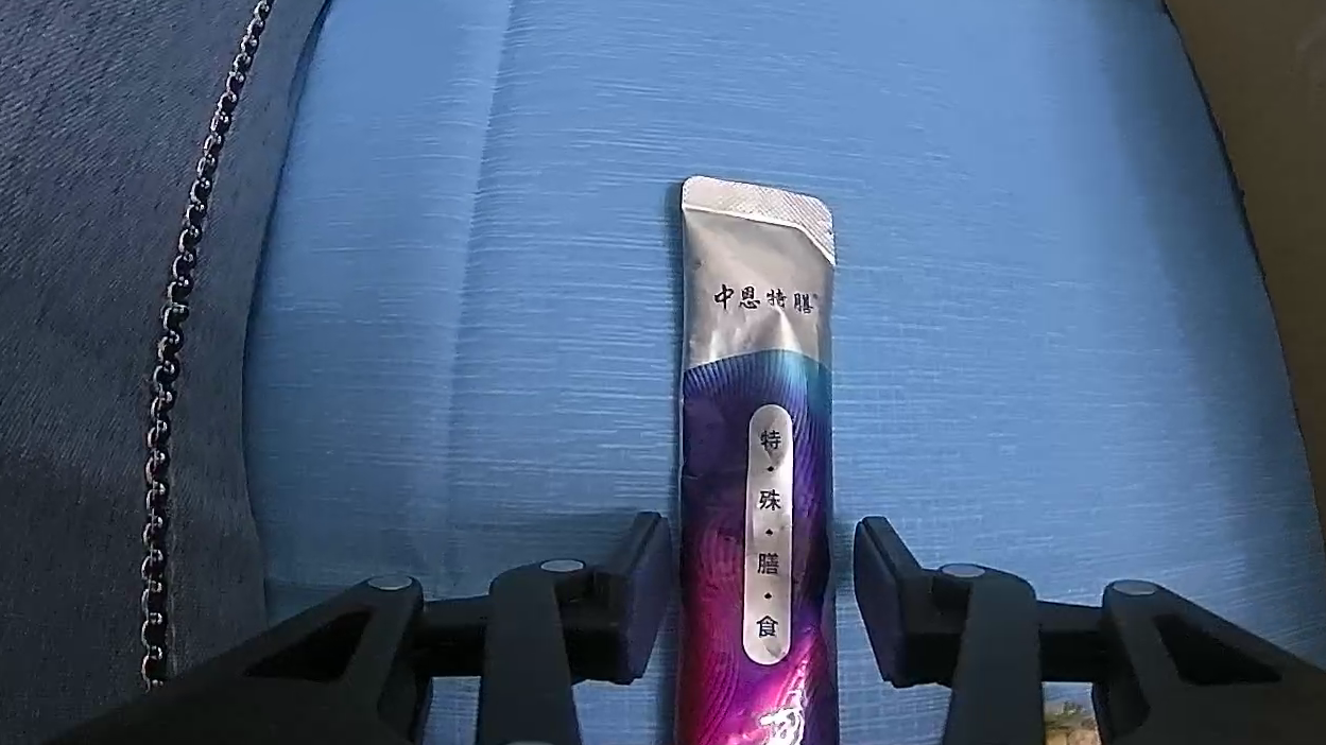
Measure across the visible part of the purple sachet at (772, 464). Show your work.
True size: about 3.3 cm
Edge pixels: (682, 464), (831, 465)
Apparent size = sqrt((831 - 682)^2 + (465 - 464)^2) = 149 px
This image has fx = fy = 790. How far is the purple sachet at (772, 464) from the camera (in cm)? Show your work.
Distance from the camera = focal length * true size / apparent size = 790 * 3.3 / 149 = 17.5 cm
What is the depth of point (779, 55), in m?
0.228
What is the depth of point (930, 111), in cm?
23.2
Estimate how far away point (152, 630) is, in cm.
10.5
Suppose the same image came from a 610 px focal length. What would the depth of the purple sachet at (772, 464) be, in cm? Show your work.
Distance from the camera = focal length * true size / apparent size = 610 * 3.3 / 149 = 13.5 cm
